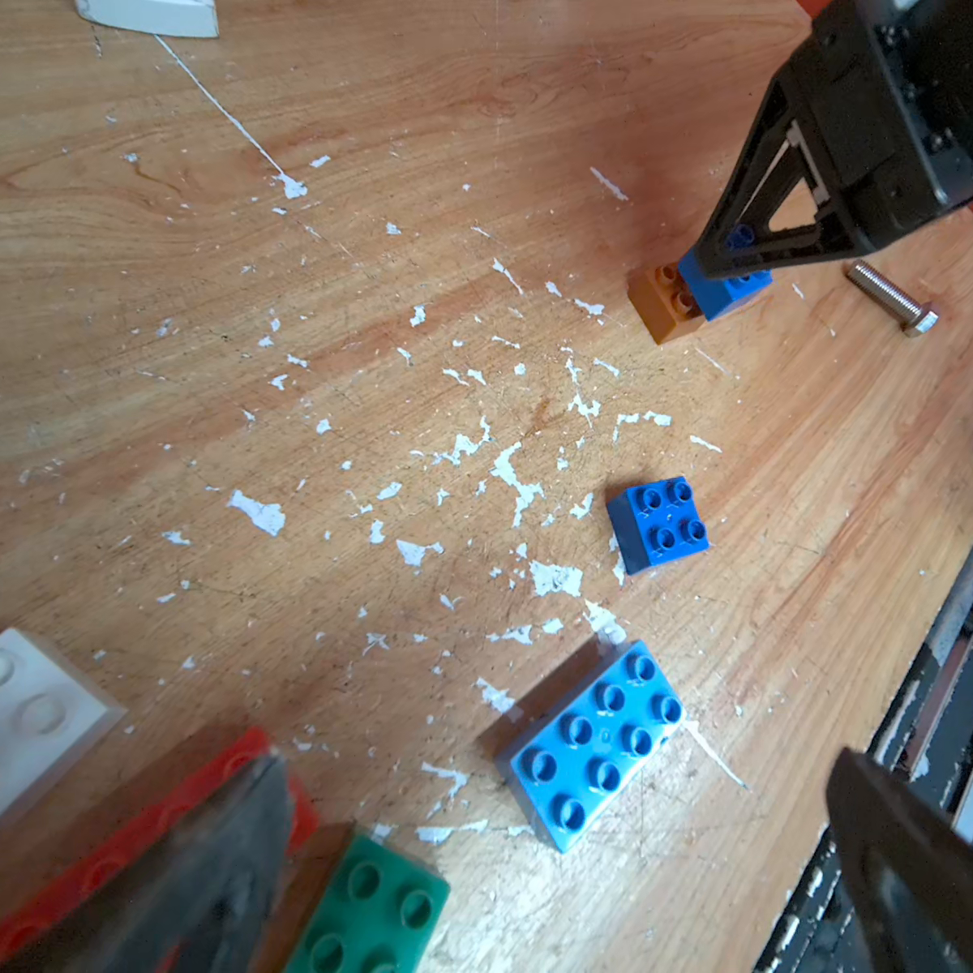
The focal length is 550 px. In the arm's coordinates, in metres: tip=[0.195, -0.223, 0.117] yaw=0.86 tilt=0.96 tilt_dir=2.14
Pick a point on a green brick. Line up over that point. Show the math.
Green brick: pixel (383, 900)
Going straight down, the gripper lands at: (437, 761)
Error right in the image ≈ -0.016 m
Error up in the image ≈ -0.031 m
Image right, in the arm's axes = (cos(yaw), sin(yaw)) = (cos(0.86), sin(0.86)) = (0.652, 0.758)
Image up, in the arm's axes = (-sin(yaw), cos(yaw)) = (-0.758, 0.652)
Move = error right · image right + error up · image up = -0.016 · (0.652, 0.758) + (-0.031) · (-0.758, 0.652) = (0.013, -0.032) m
New position = tip + move = (0.195, -0.223) + (0.013, -0.032) = (0.208, -0.255) m
Distance to move = √(0.013² + (-0.032)²) = 0.035 m
Lined up before moving (within 0.02 m)? 0.035 ≥ 0.02, so no
